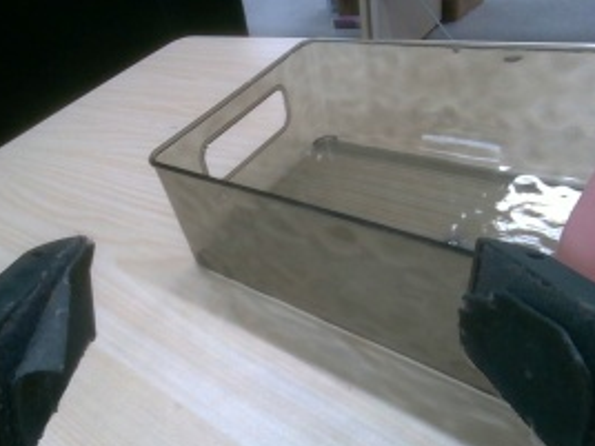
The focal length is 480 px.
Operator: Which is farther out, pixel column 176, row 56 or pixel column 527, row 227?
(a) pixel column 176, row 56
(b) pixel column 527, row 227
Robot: (a)
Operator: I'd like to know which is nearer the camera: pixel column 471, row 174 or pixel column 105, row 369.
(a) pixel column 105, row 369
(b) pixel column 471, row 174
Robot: (a)
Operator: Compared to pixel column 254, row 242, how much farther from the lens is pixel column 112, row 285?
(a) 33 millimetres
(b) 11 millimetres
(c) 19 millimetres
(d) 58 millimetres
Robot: (d)
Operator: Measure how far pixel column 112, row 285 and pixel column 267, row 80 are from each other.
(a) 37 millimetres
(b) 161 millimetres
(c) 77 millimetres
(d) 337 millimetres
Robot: (b)
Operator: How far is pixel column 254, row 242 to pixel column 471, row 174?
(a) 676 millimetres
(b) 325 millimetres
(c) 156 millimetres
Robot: (c)
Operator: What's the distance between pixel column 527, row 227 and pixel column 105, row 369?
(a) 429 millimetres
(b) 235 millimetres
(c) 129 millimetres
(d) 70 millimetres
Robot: (b)
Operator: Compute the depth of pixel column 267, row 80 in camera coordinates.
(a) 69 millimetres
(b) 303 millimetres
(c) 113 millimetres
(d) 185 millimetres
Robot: (b)
